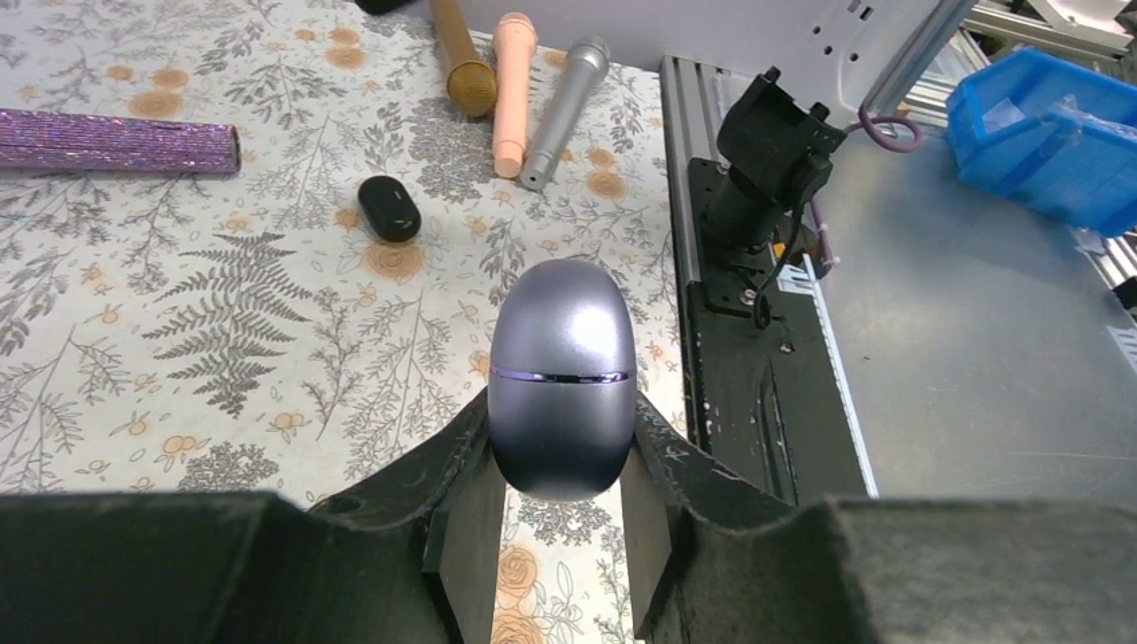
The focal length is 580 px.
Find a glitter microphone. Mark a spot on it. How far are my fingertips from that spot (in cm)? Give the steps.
Where the fingertips would meet: pixel (562, 400), depth: about 14.9 cm
Glitter microphone: pixel (48, 141), depth: about 41.0 cm
Ahead = object depth - fingertip depth = 41.0 - 14.9 = 26.1 cm
Right of the fingertips: about -37.3 cm
Down from the fingertips: about -15.3 cm
Straight-line distance = sqrt(ahead^2 + right^2 + down^2) = sqrt(26.1^2 + (-37.3)^2 + (-15.3)^2) = 48.0 cm
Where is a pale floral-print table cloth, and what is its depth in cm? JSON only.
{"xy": [243, 349], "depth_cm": 38.2}
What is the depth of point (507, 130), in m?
0.53
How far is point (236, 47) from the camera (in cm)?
56.6
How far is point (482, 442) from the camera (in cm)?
10.5
